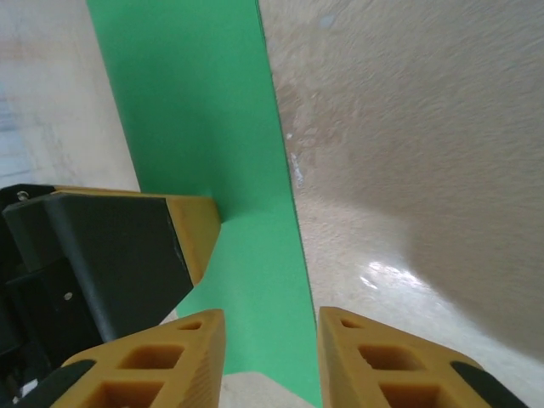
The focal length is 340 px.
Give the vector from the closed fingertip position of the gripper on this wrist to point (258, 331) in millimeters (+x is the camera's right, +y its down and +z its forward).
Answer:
(-6, 32, 76)

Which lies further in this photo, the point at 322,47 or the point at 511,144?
the point at 322,47

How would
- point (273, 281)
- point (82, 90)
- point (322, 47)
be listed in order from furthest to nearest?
point (82, 90) > point (273, 281) > point (322, 47)

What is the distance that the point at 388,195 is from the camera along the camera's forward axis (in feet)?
0.312

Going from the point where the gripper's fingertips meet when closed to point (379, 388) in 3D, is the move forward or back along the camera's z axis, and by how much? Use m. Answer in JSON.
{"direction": "back", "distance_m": 0.038}

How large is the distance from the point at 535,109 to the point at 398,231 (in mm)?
43

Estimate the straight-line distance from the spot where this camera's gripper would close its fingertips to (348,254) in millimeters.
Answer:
35

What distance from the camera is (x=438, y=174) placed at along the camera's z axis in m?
0.084

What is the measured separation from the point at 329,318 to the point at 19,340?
0.092 meters

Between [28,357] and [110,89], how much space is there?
0.163 meters

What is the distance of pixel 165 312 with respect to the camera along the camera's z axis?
0.122 metres

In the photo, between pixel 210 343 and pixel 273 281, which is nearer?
pixel 210 343

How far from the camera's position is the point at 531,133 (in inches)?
2.67

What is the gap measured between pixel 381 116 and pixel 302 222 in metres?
0.049

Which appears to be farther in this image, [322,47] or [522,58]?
[322,47]

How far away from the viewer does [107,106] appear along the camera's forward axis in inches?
8.75

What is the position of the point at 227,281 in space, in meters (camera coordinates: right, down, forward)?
(-0.023, 0.042, 0.178)

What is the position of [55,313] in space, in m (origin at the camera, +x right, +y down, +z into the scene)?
(-0.067, 0.035, 0.104)

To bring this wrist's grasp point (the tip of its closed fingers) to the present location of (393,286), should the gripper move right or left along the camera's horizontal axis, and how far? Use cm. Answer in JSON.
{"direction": "right", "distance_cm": 3.7}

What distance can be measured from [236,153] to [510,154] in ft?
0.309

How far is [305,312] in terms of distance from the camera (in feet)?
0.453

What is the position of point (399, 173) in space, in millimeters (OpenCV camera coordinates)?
(35, -8, 91)

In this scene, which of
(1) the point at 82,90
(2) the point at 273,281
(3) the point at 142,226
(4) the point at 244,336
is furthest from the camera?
(1) the point at 82,90

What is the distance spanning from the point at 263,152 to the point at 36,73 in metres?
0.322

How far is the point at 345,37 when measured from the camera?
3.54 inches

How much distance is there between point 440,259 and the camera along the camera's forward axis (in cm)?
9.0

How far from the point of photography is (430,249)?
9.1 centimetres
